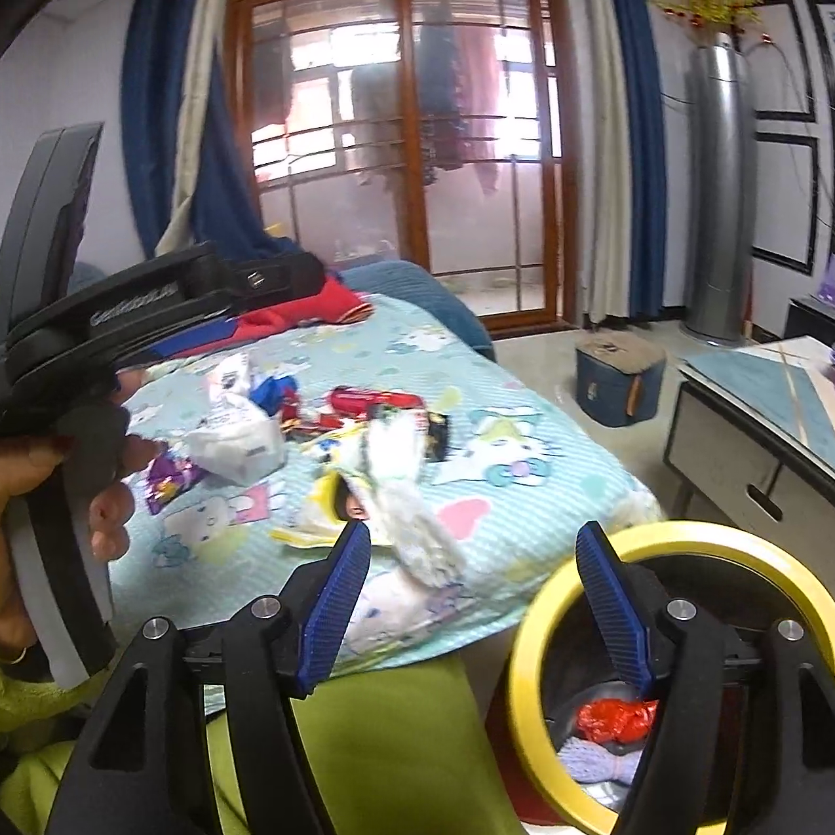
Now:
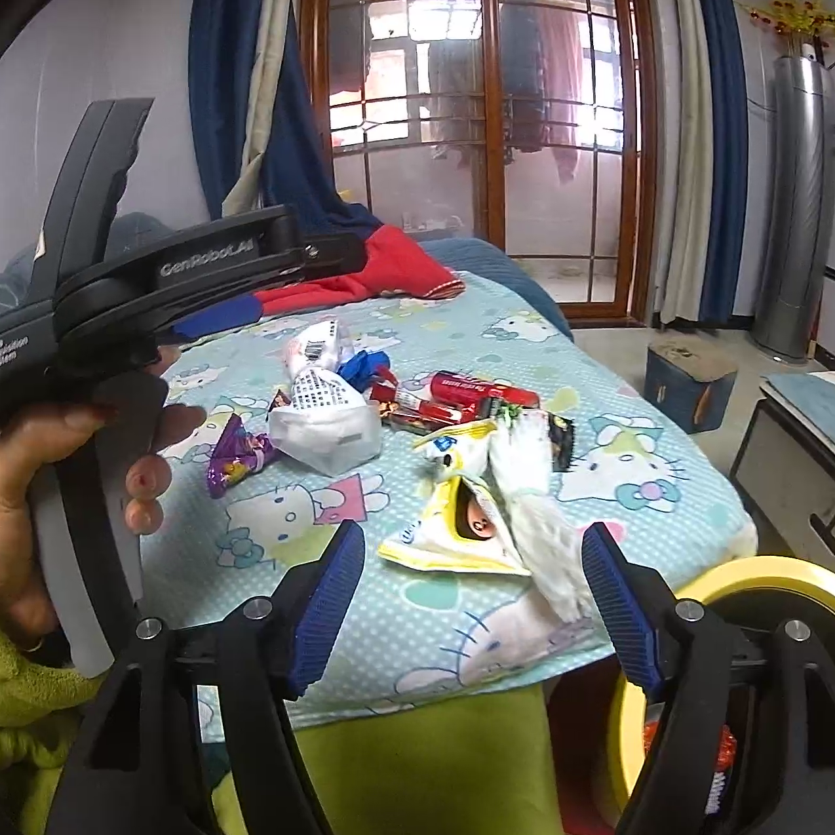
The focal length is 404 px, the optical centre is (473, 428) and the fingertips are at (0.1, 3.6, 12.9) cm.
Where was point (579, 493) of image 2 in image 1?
[452, 477]
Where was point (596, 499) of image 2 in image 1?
[467, 480]
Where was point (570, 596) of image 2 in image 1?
[422, 559]
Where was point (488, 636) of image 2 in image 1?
[367, 604]
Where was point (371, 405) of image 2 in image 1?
[273, 421]
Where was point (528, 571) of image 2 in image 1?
[391, 543]
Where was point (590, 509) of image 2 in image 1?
[459, 489]
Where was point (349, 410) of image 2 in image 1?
[252, 426]
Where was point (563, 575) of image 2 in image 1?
[416, 542]
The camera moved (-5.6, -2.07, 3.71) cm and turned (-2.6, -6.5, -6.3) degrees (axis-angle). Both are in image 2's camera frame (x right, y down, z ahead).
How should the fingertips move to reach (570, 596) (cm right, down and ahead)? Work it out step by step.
Match in image 1: (422, 559)
Lens distortion: too large to triangulate
Depth by eye ≈ 17.8 cm
Right of the camera ≈ 4.7 cm
Down from the camera ≈ 8.1 cm
Offset = (right, down, depth) - fingertips = (4.7, 8.1, 17.8) - (0.1, 3.6, 12.9) = (4.6, 4.5, 4.9) cm
Is that point where the fingertips would close? no
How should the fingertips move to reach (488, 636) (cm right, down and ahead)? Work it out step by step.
Match in image 1: (367, 604)
Lens distortion: too large to triangulate
Depth by eye ≈ 19.0 cm
Right of the camera ≈ 0.8 cm
Down from the camera ≈ 10.8 cm
Offset = (right, down, depth) - fingertips = (0.8, 10.8, 19.0) - (0.1, 3.6, 12.9) = (0.7, 7.2, 6.1) cm
Is that point where the fingertips would close? no
